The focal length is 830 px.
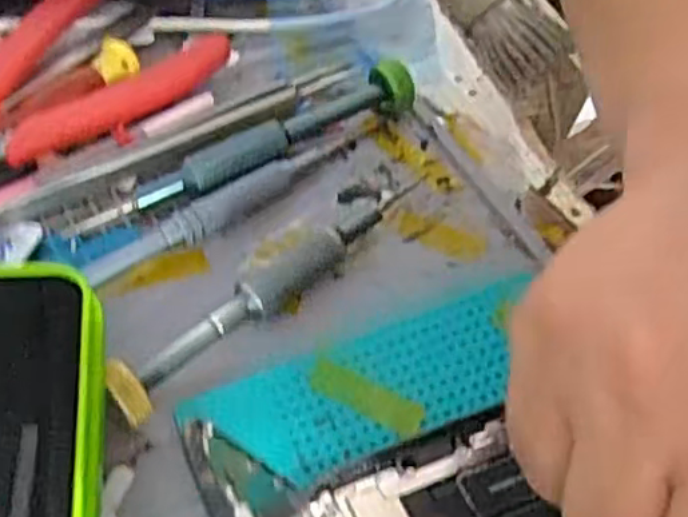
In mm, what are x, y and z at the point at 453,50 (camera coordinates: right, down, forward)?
(42, -80, 330)

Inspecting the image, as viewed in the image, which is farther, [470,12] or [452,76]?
[470,12]

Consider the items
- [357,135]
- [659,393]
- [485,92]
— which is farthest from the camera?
[485,92]

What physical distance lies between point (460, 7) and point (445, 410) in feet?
0.866

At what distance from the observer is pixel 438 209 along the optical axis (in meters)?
0.267

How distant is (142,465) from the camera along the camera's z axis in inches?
8.14

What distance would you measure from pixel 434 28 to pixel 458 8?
97mm

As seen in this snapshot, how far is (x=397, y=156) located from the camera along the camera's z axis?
11.00 inches

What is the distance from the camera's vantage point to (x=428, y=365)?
0.745 ft

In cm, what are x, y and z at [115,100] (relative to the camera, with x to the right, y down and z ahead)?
(-7.5, -5.2, 26.7)

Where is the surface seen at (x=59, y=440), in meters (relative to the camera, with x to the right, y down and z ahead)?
(-0.066, 0.042, 0.185)

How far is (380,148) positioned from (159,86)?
0.076 m

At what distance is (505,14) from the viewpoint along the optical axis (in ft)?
1.384

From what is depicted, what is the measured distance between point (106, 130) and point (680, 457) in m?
0.195

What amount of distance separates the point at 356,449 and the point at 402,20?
0.188m

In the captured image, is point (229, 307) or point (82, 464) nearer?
point (82, 464)

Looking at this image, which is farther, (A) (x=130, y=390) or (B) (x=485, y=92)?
(B) (x=485, y=92)

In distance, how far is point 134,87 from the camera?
0.271 metres

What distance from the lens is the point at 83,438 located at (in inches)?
7.21

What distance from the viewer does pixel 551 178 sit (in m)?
0.290

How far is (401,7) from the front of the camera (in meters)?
0.334

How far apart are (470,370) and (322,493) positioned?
5.6cm

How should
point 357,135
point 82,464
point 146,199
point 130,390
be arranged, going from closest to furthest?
1. point 82,464
2. point 130,390
3. point 146,199
4. point 357,135
